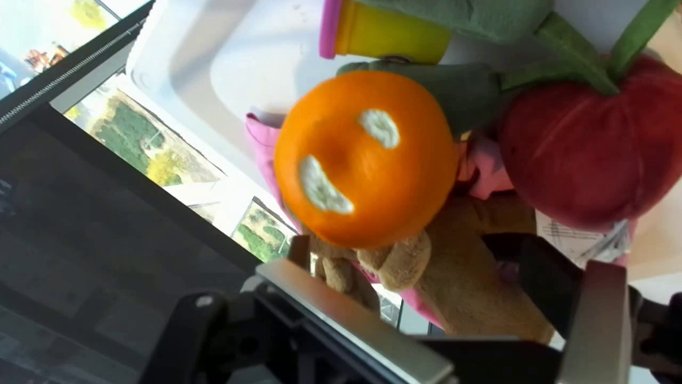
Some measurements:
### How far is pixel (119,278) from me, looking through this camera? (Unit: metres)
Estimated at 0.905 metres.

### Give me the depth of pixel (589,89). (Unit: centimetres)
Pixel (589,89) sits about 15.4 centimetres away.

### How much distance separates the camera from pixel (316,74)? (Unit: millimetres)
239 millimetres, roughly.

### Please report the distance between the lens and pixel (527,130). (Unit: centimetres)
16.8 centimetres or so.

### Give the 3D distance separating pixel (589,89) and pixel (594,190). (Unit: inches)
1.6 inches or so.

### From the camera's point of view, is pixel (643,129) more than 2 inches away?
yes

